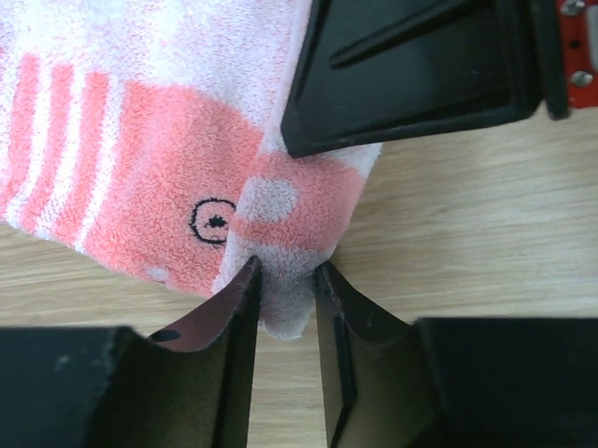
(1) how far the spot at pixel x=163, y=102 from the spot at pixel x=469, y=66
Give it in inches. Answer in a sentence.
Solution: The 3D distance between the spot at pixel x=163, y=102 and the spot at pixel x=469, y=66 comes to 4.5 inches.
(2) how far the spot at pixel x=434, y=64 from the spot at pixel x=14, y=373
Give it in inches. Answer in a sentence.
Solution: The 3D distance between the spot at pixel x=434, y=64 and the spot at pixel x=14, y=373 comes to 3.2 inches.
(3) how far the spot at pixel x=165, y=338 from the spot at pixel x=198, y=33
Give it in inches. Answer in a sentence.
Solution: The 3D distance between the spot at pixel x=165, y=338 and the spot at pixel x=198, y=33 comes to 4.4 inches.
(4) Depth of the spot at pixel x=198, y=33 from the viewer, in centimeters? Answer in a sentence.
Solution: The camera is separated from the spot at pixel x=198, y=33 by 13.5 centimeters.
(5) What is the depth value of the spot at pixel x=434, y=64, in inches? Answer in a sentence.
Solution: The distance between the lens and the spot at pixel x=434, y=64 is 3.0 inches.
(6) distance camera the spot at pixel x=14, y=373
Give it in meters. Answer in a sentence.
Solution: In camera coordinates, the spot at pixel x=14, y=373 has a depth of 0.031 meters.
